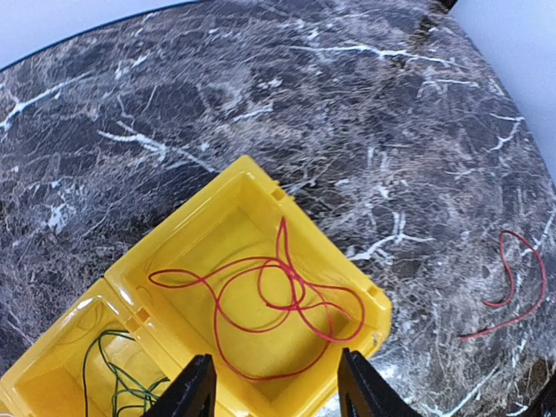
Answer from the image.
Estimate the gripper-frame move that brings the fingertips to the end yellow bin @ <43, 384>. left: 16.1cm, down: 8.1cm and forward: 1.5cm
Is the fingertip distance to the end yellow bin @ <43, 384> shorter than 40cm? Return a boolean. true
